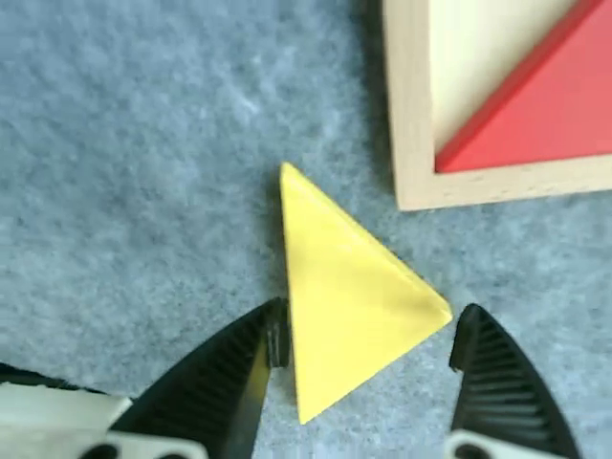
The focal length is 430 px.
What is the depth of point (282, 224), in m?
0.126
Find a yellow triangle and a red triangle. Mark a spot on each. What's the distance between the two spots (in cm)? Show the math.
Yellow triangle: pixel (361, 310), depth ≈ 12.1 cm
Red triangle: pixel (549, 112), depth ≈ 10.1 cm
Gap across the image ≈ 6.5 cm
Depth gap = 12.1 − 10.1 = 2.0 cm
Distance = √(gap across the image² + depth gap²) = √(6.5² + 2.0²) = 6.8 cm
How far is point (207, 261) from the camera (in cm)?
13.2
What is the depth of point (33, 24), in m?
0.103
